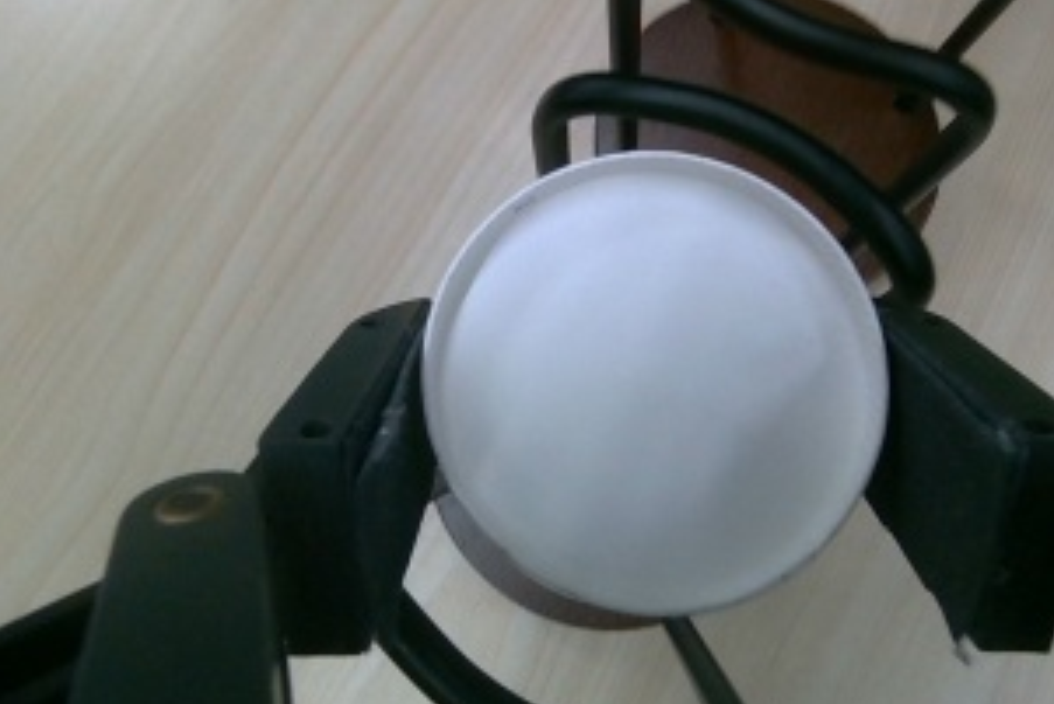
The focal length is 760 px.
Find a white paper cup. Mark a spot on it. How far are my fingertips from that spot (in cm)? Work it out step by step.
Where the fingertips would meet: at (636, 355), depth ≈ 11.4 cm
White paper cup: at (656, 352), depth ≈ 8.4 cm
Ahead = object depth - fingertip depth = 8.4 - 11.4 = -3.0 cm
Right of the fingertips ≈ 0.0 cm
Down from the fingertips ≈ -0.2 cm
Total distance = √(ahead² + right² + down²) = √((-3.0)² + 0.0² + (-0.2)²) = 3.0 cm
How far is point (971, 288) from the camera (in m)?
0.234
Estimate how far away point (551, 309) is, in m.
0.085
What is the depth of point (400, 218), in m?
0.243
